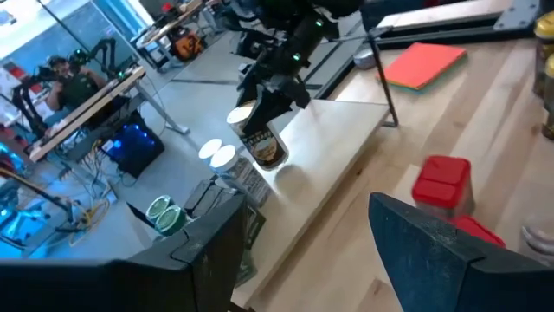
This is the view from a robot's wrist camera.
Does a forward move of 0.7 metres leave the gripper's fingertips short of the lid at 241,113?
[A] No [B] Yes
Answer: A
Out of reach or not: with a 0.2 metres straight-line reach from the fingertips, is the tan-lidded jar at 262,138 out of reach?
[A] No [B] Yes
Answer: B
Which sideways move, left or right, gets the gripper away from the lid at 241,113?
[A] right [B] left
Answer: A
